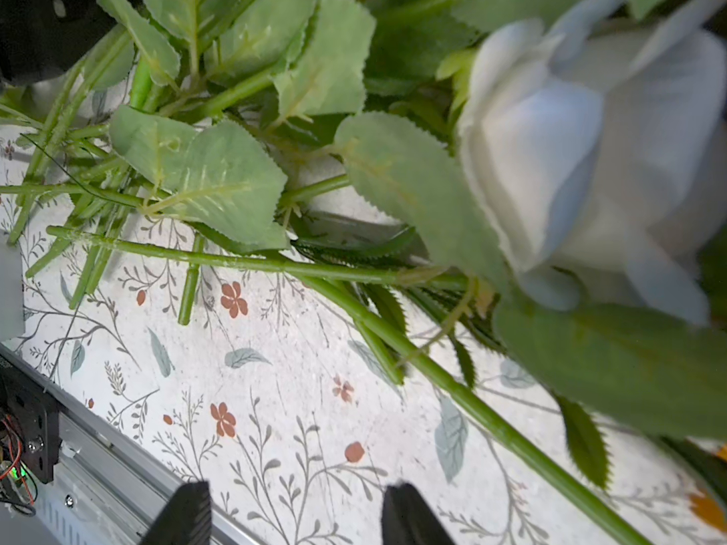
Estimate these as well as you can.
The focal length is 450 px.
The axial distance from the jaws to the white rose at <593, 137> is 1.6 cm.
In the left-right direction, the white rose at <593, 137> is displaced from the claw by 5.0 cm right.
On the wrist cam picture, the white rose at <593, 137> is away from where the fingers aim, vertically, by 6.9 cm up.
